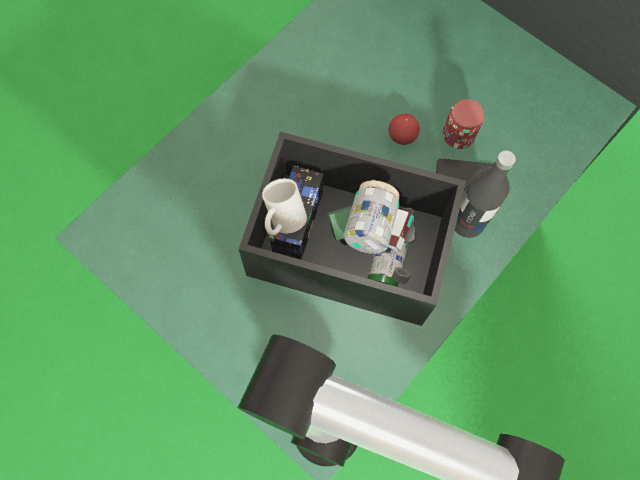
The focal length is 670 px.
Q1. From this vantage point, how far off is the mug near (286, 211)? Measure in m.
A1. 1.26 m

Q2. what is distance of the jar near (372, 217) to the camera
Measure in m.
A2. 1.23 m

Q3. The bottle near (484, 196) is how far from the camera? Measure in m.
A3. 1.26 m

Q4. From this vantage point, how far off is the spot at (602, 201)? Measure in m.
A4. 2.31 m

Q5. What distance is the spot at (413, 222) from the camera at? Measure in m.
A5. 1.36 m

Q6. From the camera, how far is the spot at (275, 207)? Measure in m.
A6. 1.25 m

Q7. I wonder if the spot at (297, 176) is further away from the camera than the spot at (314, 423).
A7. yes

